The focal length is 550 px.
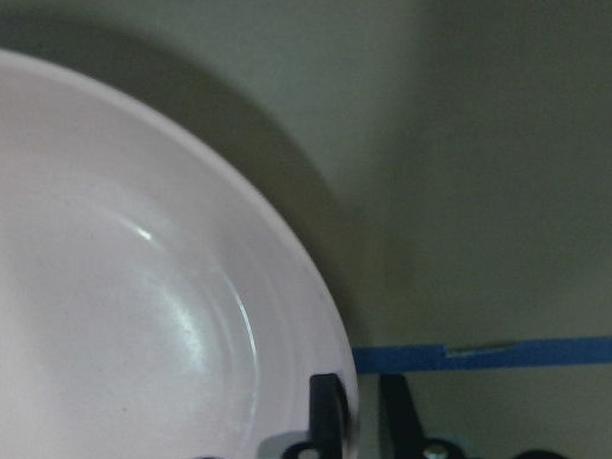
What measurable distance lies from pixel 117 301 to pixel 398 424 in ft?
0.288

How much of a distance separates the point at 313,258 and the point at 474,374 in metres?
0.064

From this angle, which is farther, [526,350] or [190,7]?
[526,350]

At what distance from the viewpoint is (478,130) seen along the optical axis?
0.465 ft

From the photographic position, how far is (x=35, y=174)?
0.490 feet

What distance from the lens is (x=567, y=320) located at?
16.2 centimetres

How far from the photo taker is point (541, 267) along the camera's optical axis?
0.511ft

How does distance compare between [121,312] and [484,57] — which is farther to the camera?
[121,312]

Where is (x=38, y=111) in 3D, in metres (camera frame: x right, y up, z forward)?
(-0.067, 0.030, 0.136)

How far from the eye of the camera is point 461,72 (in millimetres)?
136

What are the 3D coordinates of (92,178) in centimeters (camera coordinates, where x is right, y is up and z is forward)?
(-5.8, 1.4, 14.9)

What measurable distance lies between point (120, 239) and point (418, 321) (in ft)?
0.297

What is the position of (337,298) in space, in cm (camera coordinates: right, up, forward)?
(0.9, -2.1, 16.3)

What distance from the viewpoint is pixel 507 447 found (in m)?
0.181

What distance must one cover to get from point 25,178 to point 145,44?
50mm

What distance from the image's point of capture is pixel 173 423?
17.7cm

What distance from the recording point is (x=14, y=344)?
169 mm

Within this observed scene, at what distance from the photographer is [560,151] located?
143 millimetres

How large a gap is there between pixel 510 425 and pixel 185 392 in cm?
10.5

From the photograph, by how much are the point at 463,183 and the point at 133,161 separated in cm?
8.8
